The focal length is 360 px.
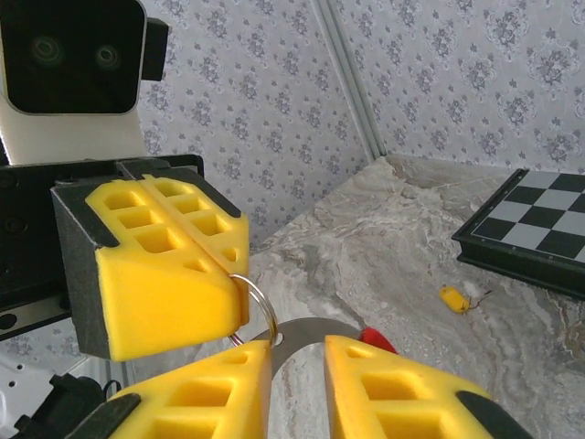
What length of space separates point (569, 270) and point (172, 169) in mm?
424

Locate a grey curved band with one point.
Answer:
(316, 329)

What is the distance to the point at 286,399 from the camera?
44.2 cm

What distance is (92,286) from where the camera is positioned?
0.10m

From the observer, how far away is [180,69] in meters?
0.68

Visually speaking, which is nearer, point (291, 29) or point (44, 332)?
point (44, 332)

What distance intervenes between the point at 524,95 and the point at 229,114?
535 mm

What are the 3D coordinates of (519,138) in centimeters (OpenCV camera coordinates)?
(38.8, -14.0, 60.8)

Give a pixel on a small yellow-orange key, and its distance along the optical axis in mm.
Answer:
[454,298], 453 mm

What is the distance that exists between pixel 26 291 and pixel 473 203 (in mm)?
616

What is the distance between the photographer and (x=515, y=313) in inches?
16.02

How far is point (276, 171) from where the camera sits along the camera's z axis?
2.732 ft

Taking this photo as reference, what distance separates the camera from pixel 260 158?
0.81 m

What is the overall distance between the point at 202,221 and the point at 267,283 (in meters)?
0.56

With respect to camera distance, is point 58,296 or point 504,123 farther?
point 504,123

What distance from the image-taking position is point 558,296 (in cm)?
40.1

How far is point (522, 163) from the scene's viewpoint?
2.072 ft

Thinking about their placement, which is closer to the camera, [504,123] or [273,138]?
[504,123]

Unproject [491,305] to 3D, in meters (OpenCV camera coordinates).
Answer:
(0.238, 0.104, 0.428)
